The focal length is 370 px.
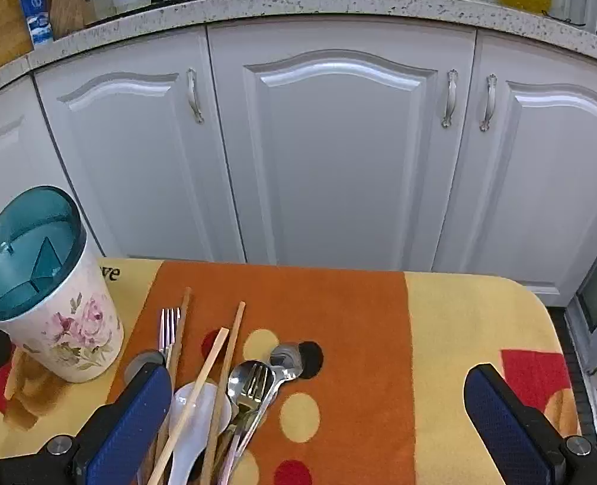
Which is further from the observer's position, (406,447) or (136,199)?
(136,199)

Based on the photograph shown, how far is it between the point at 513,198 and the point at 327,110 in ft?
1.350

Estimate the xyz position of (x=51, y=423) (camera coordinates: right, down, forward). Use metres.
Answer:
(-0.227, 0.158, 0.244)

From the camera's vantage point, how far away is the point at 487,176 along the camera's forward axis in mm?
631

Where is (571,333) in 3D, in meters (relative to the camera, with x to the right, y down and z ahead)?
(0.775, 0.246, 0.803)

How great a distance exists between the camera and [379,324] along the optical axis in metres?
0.314

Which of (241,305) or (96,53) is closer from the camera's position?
(241,305)

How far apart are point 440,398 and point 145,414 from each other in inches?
9.34

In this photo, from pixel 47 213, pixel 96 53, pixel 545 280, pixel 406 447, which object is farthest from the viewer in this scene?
pixel 545 280

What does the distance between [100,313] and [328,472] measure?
0.720 ft

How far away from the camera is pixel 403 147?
0.628 meters

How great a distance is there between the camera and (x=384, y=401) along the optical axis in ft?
0.847

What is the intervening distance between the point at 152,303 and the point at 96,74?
0.542 meters

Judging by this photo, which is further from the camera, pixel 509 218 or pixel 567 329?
pixel 567 329

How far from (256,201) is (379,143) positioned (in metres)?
0.284

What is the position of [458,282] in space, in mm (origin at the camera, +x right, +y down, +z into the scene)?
(161, 39, 343)

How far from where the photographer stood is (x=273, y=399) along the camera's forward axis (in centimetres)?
26.1

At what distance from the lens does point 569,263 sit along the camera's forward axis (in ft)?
2.383

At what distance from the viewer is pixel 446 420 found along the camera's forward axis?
0.238m

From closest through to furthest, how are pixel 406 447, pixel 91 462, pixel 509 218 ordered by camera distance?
1. pixel 91 462
2. pixel 406 447
3. pixel 509 218

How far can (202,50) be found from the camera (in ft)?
1.831

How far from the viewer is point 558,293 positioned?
79.8cm

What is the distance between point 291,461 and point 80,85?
0.774 meters
